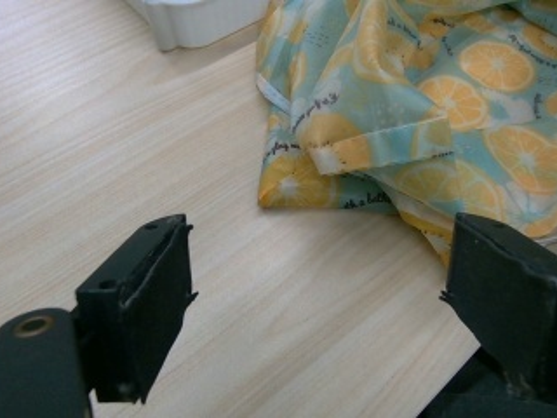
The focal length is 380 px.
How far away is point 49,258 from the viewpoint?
19.1 cm

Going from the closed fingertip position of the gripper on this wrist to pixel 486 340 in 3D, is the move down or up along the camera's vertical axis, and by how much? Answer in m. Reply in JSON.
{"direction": "down", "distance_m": 0.021}

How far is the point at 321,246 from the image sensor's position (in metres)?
0.19

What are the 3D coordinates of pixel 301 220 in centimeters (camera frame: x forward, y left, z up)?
(20.1, -1.3, -0.6)

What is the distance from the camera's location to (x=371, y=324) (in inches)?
6.85

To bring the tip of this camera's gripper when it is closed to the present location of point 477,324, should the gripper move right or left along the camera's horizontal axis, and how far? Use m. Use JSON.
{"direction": "right", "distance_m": 0.032}

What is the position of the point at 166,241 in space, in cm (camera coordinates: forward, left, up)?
(8.8, 2.6, -0.7)

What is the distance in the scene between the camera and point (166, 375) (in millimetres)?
164

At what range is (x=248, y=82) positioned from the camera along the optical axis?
0.829 feet

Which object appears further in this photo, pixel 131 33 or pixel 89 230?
pixel 131 33

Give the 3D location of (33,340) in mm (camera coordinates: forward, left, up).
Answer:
(62, 40, -21)

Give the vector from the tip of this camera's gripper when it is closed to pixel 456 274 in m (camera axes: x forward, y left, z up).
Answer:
(-0.022, -0.031, -0.009)

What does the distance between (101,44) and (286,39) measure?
138mm

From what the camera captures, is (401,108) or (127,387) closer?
(127,387)

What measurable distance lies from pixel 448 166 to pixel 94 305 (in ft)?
0.42

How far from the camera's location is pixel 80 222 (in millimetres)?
201

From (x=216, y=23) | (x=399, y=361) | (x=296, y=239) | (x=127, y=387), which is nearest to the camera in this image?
(x=127, y=387)

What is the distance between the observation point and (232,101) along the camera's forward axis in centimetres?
24.4

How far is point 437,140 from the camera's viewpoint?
0.14 m

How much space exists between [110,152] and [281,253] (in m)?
0.12

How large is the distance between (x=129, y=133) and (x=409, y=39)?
0.586ft

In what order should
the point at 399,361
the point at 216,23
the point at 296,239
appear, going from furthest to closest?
the point at 216,23 > the point at 296,239 > the point at 399,361

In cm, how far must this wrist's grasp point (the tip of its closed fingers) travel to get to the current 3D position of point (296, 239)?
8.3

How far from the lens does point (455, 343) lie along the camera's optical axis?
0.17 meters

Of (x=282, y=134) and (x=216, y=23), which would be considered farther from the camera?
(x=216, y=23)

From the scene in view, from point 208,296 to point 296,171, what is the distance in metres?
0.08

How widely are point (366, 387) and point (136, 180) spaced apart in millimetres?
158
